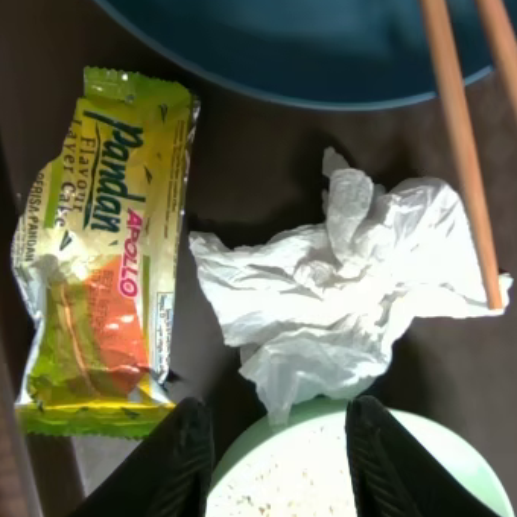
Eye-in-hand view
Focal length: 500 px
Prompt: Which side of the white tissue @ [320, 294] needs a block so the yellow-green snack wrapper @ [96, 237] can't slide sideways into it, right or left, from the camera's view?
Response: Left.

Prompt: If the white tissue @ [320, 294] and the yellow-green snack wrapper @ [96, 237] were both pushed leftward across the camera's view, which of the white tissue @ [320, 294] or the yellow-green snack wrapper @ [96, 237] would be in the lead?
Response: The yellow-green snack wrapper.

